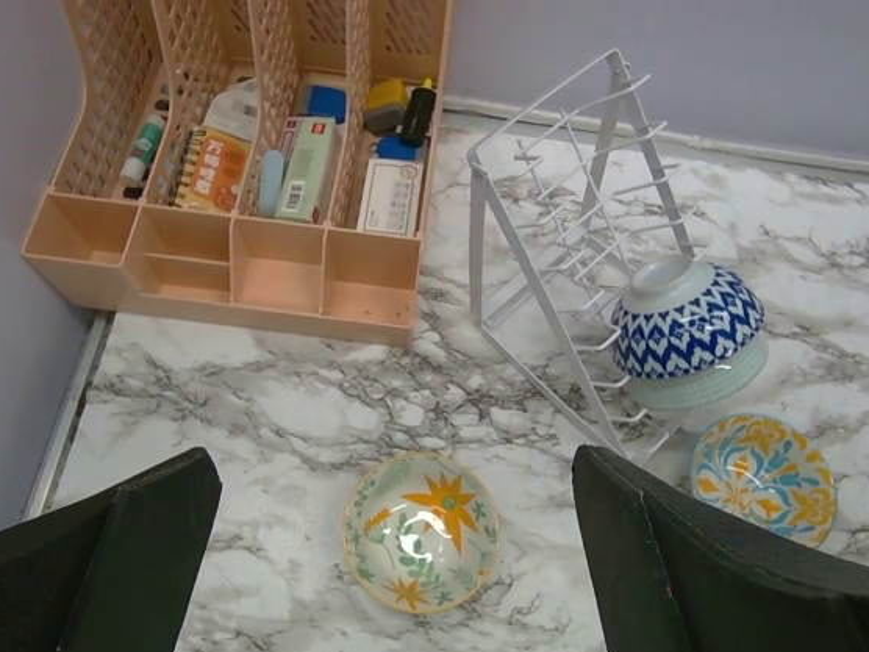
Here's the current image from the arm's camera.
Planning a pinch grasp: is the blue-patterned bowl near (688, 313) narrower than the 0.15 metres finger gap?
Yes.

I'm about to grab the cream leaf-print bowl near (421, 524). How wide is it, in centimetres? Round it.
12 centimetres.

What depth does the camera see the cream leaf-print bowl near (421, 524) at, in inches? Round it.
20 inches.

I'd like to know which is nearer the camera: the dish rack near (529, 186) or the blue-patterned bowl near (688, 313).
The blue-patterned bowl.

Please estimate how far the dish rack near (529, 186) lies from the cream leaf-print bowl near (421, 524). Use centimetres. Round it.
38 centimetres.

